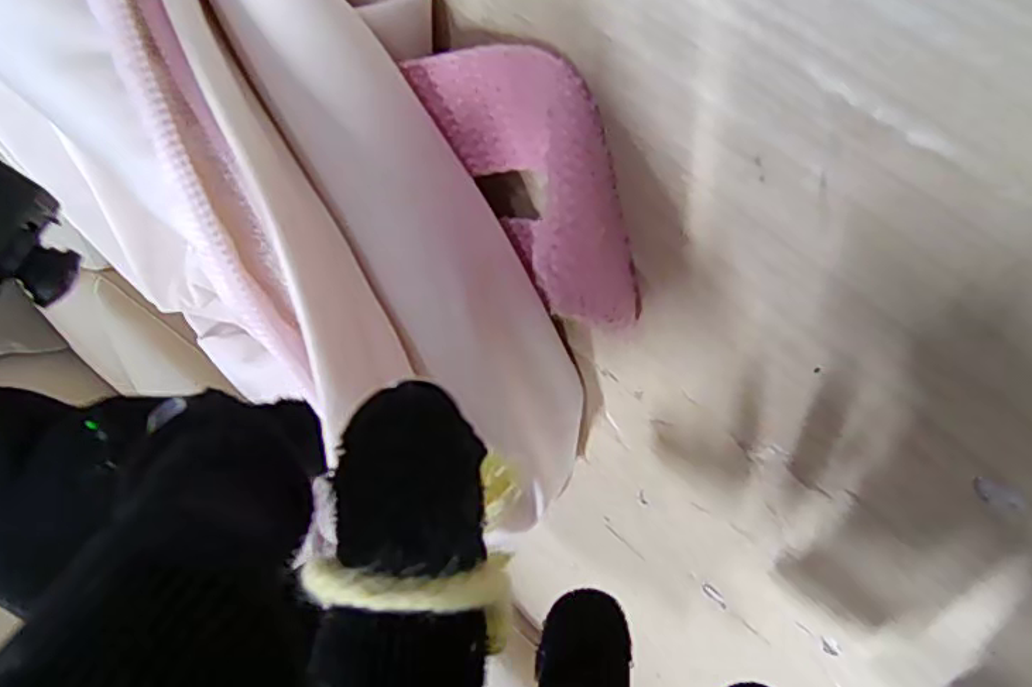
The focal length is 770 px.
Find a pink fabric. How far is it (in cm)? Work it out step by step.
Pixel: (504, 95)
Edge pixels: (475, 48), (637, 310)
Span in pixels = √((637 - 475)² + (310 - 48)²) = 308 px
True span ≈ 5.6 cm
Depth = focal length · true span / span in pixels = 770 · 5.6 / 308 = 14.0 cm
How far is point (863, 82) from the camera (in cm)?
8.8
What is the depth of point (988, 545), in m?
0.12
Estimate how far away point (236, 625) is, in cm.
6.6
